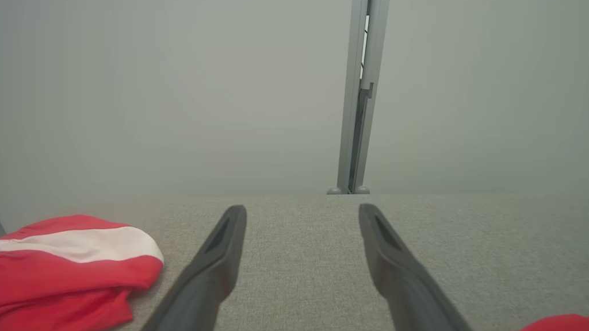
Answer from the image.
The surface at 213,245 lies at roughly 8.6 cm from the camera.
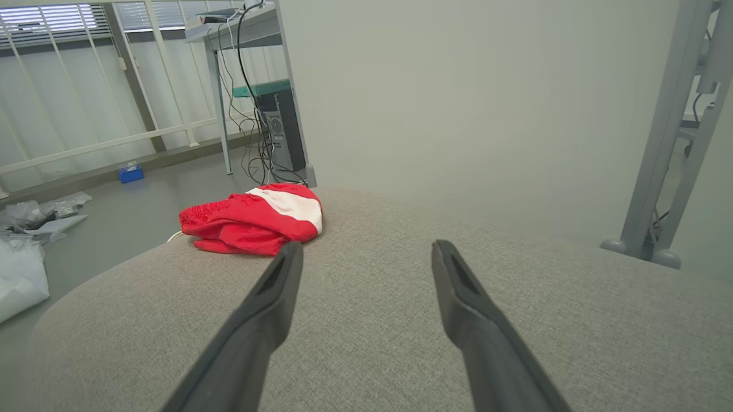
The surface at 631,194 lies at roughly 52.2 cm from the camera.
